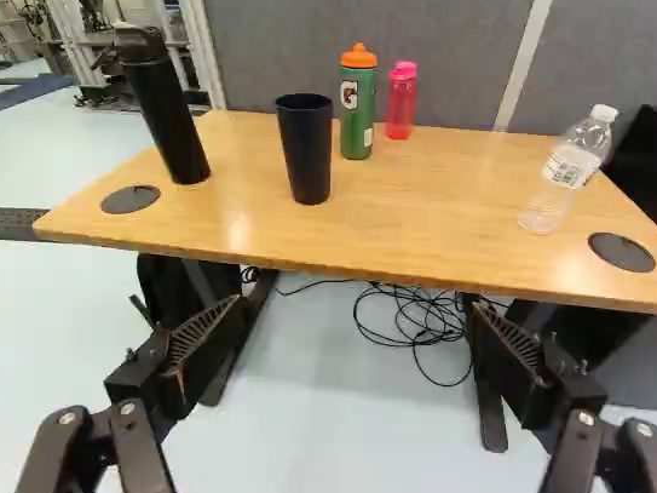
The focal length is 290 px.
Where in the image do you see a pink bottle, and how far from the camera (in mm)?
[402, 104], 692 mm

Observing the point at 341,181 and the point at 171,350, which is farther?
the point at 341,181

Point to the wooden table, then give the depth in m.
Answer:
(442,211), 0.513 m

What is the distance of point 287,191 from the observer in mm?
570

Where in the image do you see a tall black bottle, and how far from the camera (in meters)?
[166,109], 0.502 meters

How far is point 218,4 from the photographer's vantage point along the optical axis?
0.77 meters

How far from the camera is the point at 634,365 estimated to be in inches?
27.46

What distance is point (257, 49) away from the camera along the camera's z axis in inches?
32.27

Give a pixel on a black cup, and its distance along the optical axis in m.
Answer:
(307, 152), 0.460 m

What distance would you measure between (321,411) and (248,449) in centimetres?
22.4

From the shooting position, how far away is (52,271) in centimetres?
140.0

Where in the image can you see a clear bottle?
[563, 176]

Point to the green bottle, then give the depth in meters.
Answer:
(357, 109), 0.591 meters

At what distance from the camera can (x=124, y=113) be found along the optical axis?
122.09 inches

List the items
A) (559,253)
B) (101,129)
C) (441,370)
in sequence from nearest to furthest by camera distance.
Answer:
(559,253), (441,370), (101,129)

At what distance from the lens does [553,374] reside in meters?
0.11

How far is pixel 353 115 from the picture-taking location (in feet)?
1.96

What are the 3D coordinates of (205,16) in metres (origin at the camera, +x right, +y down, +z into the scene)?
(-0.330, -0.618, 0.782)

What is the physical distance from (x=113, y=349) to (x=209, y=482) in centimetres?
60.1

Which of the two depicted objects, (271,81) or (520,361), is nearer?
(520,361)

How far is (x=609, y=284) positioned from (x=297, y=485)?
0.86 meters

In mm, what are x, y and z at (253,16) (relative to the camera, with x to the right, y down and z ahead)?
(-199, -613, 768)

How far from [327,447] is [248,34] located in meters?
1.19
